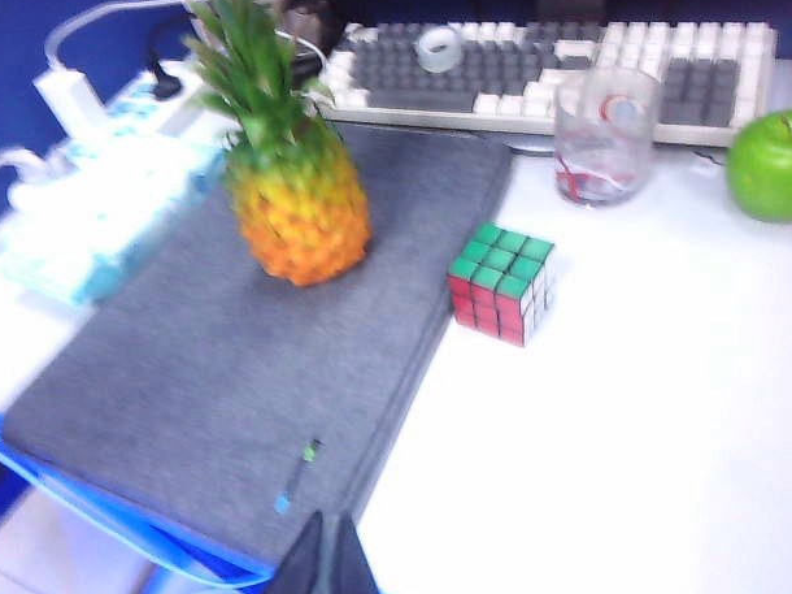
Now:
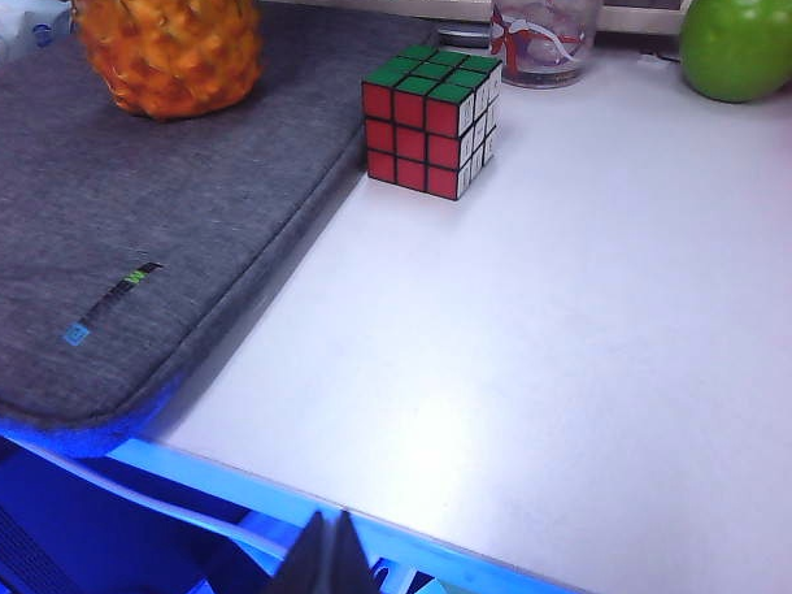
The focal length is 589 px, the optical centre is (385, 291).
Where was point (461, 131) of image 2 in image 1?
[523, 312]
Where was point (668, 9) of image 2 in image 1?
[717, 127]
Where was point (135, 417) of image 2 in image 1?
hidden
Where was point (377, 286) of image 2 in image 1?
[465, 437]
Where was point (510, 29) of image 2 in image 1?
[570, 169]
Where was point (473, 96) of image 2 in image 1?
[531, 286]
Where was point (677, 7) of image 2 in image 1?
[726, 124]
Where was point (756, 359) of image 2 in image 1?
[737, 513]
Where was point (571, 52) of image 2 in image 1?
[624, 184]
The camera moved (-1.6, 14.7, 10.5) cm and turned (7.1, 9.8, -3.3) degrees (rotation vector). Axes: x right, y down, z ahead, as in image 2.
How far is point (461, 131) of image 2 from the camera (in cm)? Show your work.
In image 1: (523, 312)
Lens distortion: small
With the camera's turn undone = (523, 312) rotated by (-7.1, -9.8, 3.3) degrees = (417, 389)
Parallax in y = 389 − 131 = 258 px
Pixels from centre = 389 − 291 = 98 px
Depth = (focal length × move down − pixels from centre × move ahead) ÷ parallax = (589 × 14.7 − 98 × 10.5) ÷ 258 = (8658.3 − 1029) ÷ 258 = 7629.3 ÷ 258 = 29.6 cm
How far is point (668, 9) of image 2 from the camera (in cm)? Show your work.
In image 1: (717, 127)
Lens distortion: small
With the camera's turn undone = (717, 127) rotated by (-7.1, -9.8, 3.3) degrees = (595, 227)
Parallax in y = 227 − 9 = 218 px
Pixels from centre = 227 − 291 = -64 px
Depth = (focal length × move down − pixels from centre × move ahead) ÷ parallax = (589 × 14.7 − (-64) × 10.5) ÷ 218 = (8658.3 − (-672)) ÷ 218 = 9330.3 ÷ 218 = 42.8 cm
